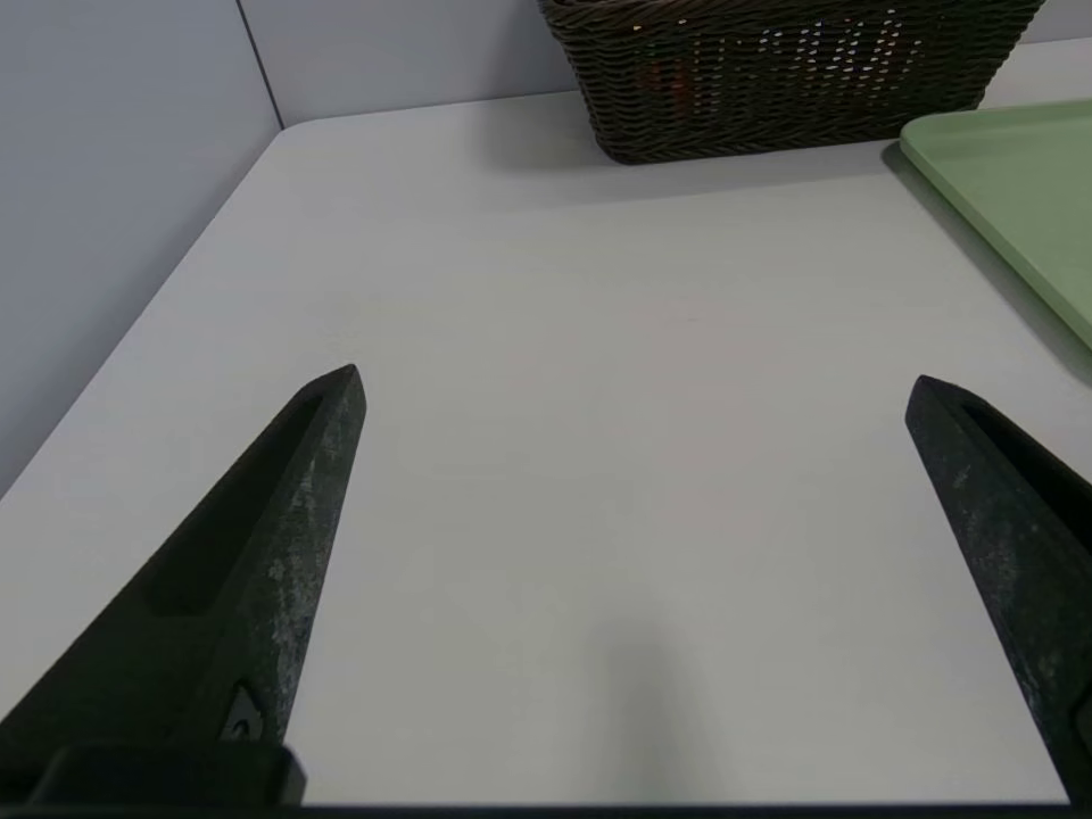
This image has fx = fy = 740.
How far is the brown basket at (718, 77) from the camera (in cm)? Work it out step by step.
Actual size ≈ 24.1 cm
Edges: (579, 81), (989, 81)
Size in the image = 989 - 579 = 410 px
Distance = focal length · actual size / size in the image = 740 · 24.1 / 410 = 43.5 cm
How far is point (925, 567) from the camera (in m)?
0.218
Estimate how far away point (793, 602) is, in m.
0.214
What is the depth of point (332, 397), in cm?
10.9
